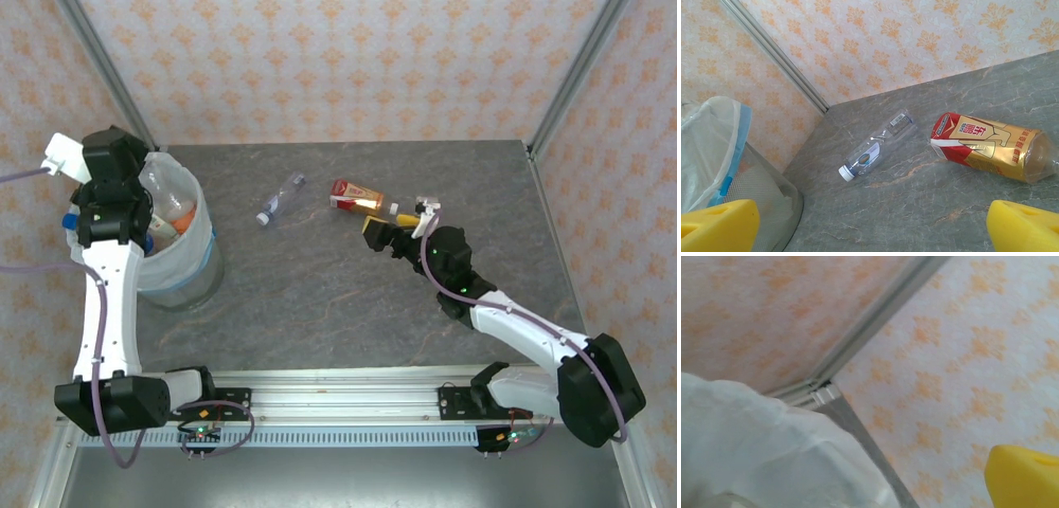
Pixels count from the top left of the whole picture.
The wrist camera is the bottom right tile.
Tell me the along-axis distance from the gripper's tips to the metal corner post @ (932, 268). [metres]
0.417 metres.

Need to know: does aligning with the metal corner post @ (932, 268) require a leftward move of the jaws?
No.

